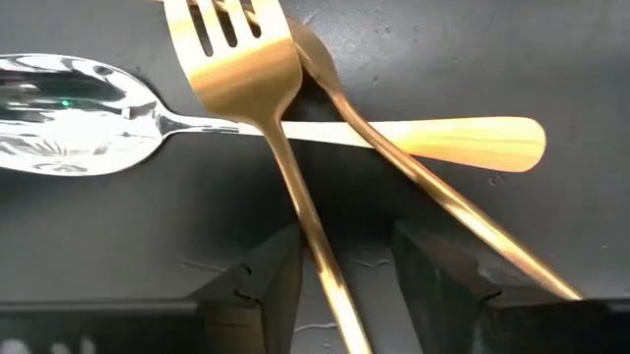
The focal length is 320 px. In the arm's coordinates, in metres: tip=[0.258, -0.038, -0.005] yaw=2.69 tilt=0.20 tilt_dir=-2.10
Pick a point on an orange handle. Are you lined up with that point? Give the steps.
Orange handle: at (477, 144)
Where the gripper would land: (346, 231)
Gap right in the picture ≈ 0.044 m
Gap up in the picture ≈ 0.031 m
Picture right, in the arm's axes = (cos(yaw), sin(yaw)) = (cos(2.69), sin(2.69)) = (-0.900, 0.436)
Picture up, in the arm's axes = (-sin(yaw), cos(yaw)) = (-0.436, -0.900)
Move = gap right × picture right + gap up × picture up = 0.044 × (-0.900, 0.436) + 0.031 × (-0.436, -0.900) = (-0.053, -0.009) m
New position = tip + move = (0.258, -0.038) + (-0.053, -0.009) = (0.205, -0.047) m
Length of the move = √((-0.053)² + (-0.009)²) = 0.054 m
Lined up (within 0.02 m)? 0.054 ≥ 0.02, so no
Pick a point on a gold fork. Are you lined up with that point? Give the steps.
Gold fork: at (258, 93)
Where the gripper would land: (346, 231)
Gap right in the picture ≈ -0.026 m
Gap up in the picture ≈ 0.046 m
Picture right, in the arm's axes = (cos(yaw), sin(yaw)) = (cos(2.69), sin(2.69)) = (-0.900, 0.436)
Picture up, in the arm's axes = (-sin(yaw), cos(yaw)) = (-0.436, -0.900)
Move = gap right × picture right + gap up × picture up = -0.026 × (-0.900, 0.436) + 0.046 × (-0.436, -0.900) = (0.003, -0.053) m
New position = tip + move = (0.258, -0.038) + (0.003, -0.053) = (0.261, -0.091) m
Length of the move = √(0.003² + (-0.053)²) = 0.053 m
Lined up (within 0.02 m)? 0.053 ≥ 0.02, so no
